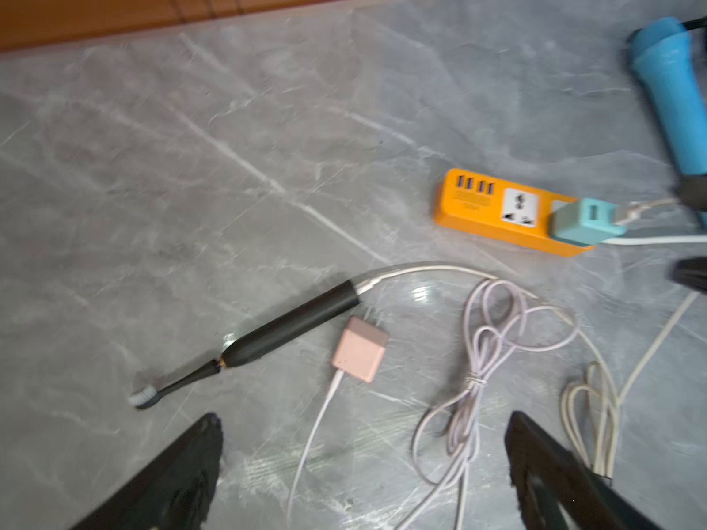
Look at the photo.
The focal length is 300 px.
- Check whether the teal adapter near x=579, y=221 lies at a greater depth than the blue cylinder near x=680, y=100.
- no
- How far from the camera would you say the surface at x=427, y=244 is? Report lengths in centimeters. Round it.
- Looks like 31 centimeters.
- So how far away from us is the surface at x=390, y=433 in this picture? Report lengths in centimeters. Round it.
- It's 28 centimeters away.
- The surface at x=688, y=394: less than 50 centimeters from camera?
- yes
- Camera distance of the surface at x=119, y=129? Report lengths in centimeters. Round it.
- The camera is 33 centimeters from the surface at x=119, y=129.
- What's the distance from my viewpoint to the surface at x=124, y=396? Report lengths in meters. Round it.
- It's roughly 0.29 meters from the lens.
